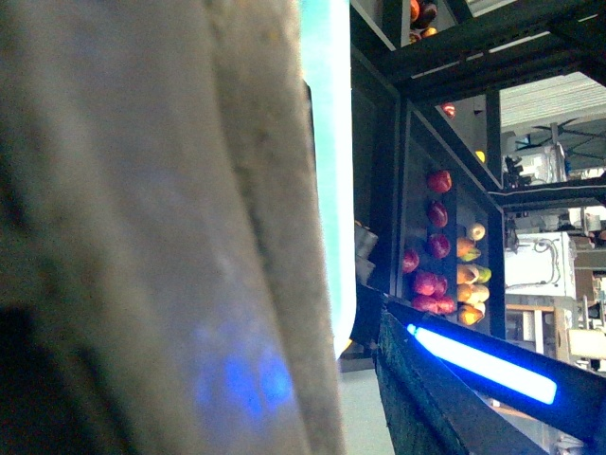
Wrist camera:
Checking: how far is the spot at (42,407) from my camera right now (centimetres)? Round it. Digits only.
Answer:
9
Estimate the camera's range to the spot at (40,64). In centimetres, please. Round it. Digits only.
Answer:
9
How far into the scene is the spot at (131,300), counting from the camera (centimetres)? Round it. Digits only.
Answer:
9
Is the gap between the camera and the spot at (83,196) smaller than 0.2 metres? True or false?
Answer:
true
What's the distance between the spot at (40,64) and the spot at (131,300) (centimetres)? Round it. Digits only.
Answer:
6
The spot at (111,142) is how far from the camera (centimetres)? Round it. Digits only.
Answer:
10
